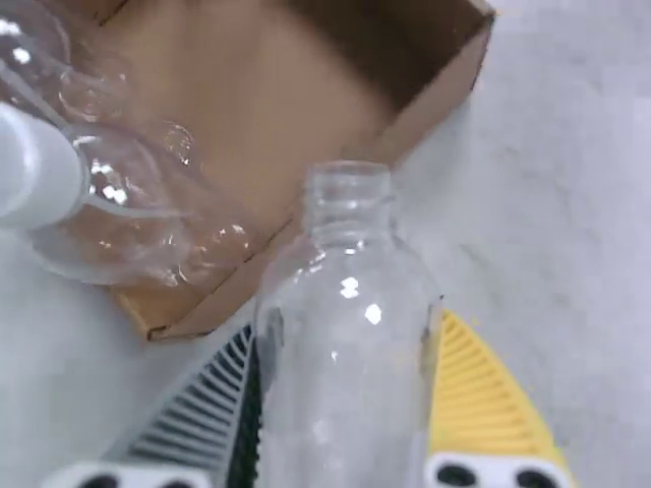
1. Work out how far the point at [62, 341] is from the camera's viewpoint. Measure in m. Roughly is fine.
0.21 m
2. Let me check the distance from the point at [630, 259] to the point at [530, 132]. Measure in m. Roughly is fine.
0.06 m
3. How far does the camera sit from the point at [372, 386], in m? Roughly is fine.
0.12 m
